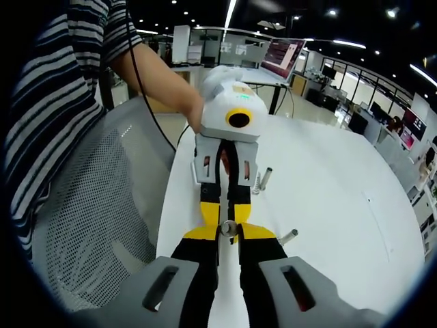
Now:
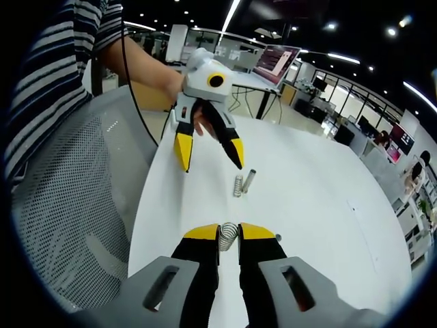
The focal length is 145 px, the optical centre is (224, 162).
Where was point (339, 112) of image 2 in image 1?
[350, 99]
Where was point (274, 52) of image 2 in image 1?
[280, 46]
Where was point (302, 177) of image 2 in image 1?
[318, 171]
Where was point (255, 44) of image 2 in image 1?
[260, 36]
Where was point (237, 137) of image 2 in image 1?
moved
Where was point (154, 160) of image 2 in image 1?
[173, 166]
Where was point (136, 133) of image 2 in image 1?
[154, 140]
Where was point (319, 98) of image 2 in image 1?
[330, 86]
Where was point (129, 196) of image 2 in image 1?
[152, 201]
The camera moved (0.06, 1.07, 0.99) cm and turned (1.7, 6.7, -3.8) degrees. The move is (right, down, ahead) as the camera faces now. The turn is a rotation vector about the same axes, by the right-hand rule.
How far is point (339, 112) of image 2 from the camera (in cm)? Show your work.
Same point in image 1: (350, 99)
Lens distortion: too large to triangulate
Depth by eye: about 408.8 cm
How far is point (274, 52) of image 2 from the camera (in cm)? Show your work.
Same point in image 1: (280, 46)
Lens distortion: too large to triangulate
Depth by eye: about 58.4 cm
